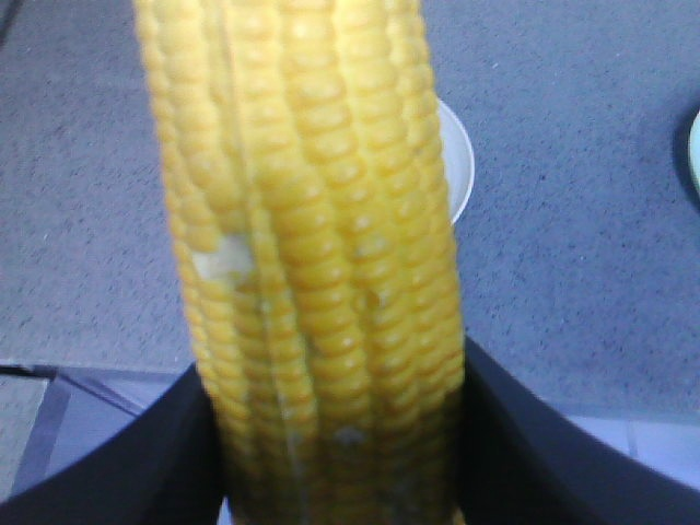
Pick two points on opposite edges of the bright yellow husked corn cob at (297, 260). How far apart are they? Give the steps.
True size ≈ 4.6 cm
Endpoints: (180, 276), (453, 241)
Size in the image = √((453 - 180)² + (276 - 241)²) = 275 px
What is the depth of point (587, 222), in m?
0.451
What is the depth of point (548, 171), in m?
0.475
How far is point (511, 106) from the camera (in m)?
0.511
